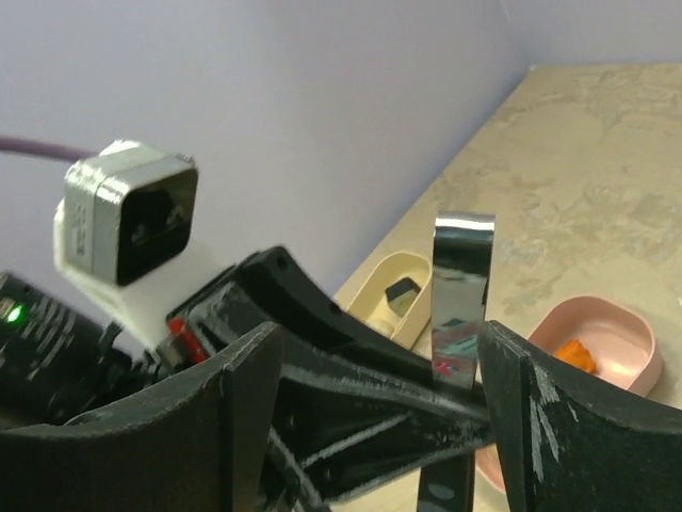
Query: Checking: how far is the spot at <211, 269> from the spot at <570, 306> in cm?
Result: The spot at <570, 306> lies at a distance from the spot at <211, 269> of about 35.0 centimetres.
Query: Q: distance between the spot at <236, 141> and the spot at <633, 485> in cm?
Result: Taking depth into account, the spot at <236, 141> and the spot at <633, 485> are 62.1 centimetres apart.
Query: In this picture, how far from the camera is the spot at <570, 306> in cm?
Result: The camera sees the spot at <570, 306> at a depth of 42.0 centimetres.
